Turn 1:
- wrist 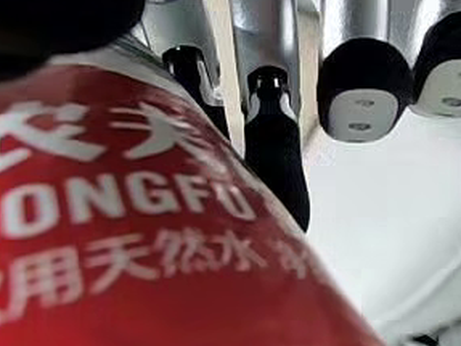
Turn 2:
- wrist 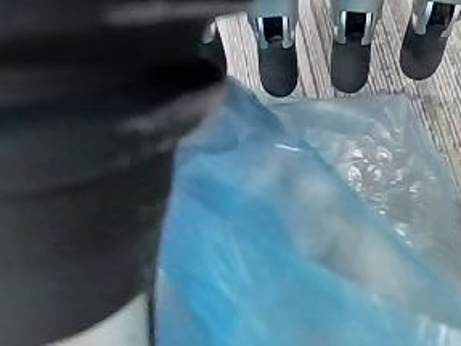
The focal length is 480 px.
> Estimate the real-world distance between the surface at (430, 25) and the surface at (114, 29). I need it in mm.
Best guess: 105 mm.
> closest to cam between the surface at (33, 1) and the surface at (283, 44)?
Pretty sure it's the surface at (33, 1).
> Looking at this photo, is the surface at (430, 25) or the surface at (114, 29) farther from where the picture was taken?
The surface at (430, 25) is deeper.
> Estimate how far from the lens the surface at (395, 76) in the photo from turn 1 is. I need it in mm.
It's roughly 109 mm from the lens.
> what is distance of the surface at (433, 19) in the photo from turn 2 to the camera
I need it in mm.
It's 123 mm away.
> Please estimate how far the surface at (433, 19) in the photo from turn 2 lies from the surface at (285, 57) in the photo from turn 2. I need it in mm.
Approximately 46 mm.
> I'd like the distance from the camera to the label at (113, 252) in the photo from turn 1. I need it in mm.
64 mm.
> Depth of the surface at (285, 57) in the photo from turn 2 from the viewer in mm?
Depth: 146 mm.
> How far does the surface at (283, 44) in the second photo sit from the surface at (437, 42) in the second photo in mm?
Estimated: 46 mm.
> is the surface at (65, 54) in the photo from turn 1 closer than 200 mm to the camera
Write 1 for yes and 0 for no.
1
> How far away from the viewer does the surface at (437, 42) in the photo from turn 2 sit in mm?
Close to 132 mm.
